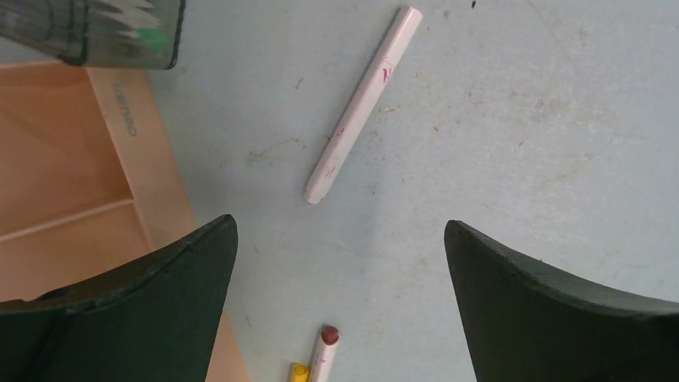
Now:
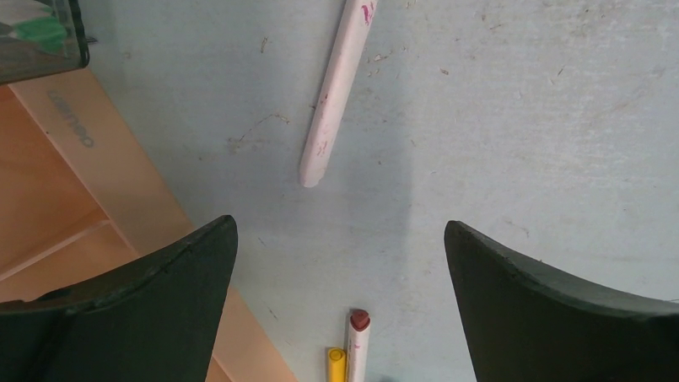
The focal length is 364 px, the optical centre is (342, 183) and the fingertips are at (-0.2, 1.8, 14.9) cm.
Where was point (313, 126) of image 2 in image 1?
[326, 153]
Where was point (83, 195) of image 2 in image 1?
[118, 174]
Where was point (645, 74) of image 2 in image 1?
[579, 156]
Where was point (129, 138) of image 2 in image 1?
[163, 137]
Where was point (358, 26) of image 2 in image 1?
[378, 82]
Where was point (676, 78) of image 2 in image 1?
[599, 162]
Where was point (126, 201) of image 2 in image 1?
[151, 188]
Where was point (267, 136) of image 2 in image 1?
[284, 155]
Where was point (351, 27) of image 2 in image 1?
[372, 82]
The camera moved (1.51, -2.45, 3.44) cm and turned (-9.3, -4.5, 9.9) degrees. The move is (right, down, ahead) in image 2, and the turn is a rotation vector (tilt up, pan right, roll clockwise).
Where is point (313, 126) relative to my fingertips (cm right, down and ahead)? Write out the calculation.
In image 1: (326, 153)
Lens distortion: small
Without the rotation = (326, 153) rotated by (9.3, 4.5, -9.9) degrees = (344, 93)
Disparity in y = 93 - 126 = -33 px
Pixels from centre = 93 - 183 = -90 px
Depth = (focal length × move down - pixels from centre × move ahead) / disparity = (364 × (-2.45) - (-90) × 3.44) / (-33) = (-891.8 - (-309.6)) / (-33) = -582.2 / (-33) = 17.6 cm
Right of the camera = (x - centre x) × depth / focal length = (313 - 342) × 17.6 / 364 = -1.4 cm
Down from the camera = (y - centre y) × depth / focal length = (126 - 183) × 17.6 / 364 = -2.8 cm
From the fingertips = (right, down, depth) - fingertips = (-1.4, -2.8, 17.6) - (-0.2, 1.8, 14.9) = (-1.2, -4.6, 2.7) cm
Between the fingers? no
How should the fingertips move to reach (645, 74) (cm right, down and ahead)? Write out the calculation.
In image 1: (579, 156)
Lens distortion: small
Without the rotation = (579, 156) rotated by (9.3, 4.5, -9.9) degrees = (617, 45)
Disparity in y = 45 - 74 = -29 px
Pixels from centre = 45 - 183 = -138 px
Depth = (focal length × move down - pixels from centre × move ahead) / disparity = (364 × (-2.45) - (-138) × 3.44) / (-29) = (-891.8 - (-474.72)) / (-29) = -417.08 / (-29) = 14.4 cm
Right of the camera ≈ 12.2 cm
Down from the camera ≈ -4.4 cm
From the fingertips = (right, down, depth) - fingertips = (12.2, -4.4, 14.4) - (-0.2, 1.8, 14.9) = (12.4, -6.2, -0.5) cm
Between the fingers? no
